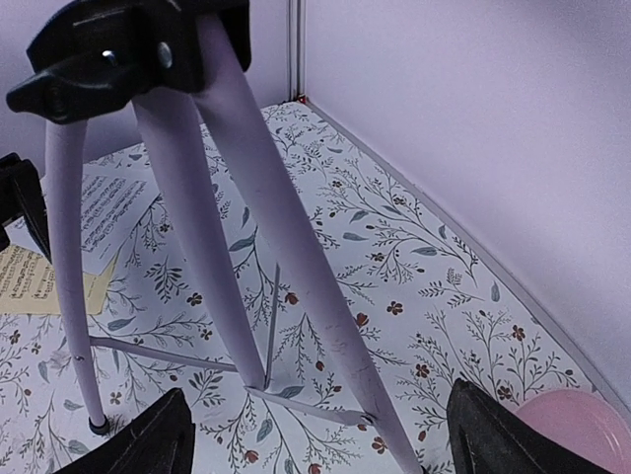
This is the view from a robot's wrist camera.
how much to move the arm left or right and up or down so it lines up with the pink round plate near (575, 419)
I need it in inches. -> right by 9.9 inches, then down by 6.8 inches
From where this photo was taken, how far away is the pink round plate near (575, 419) (inches)? -> approximately 8.9 inches
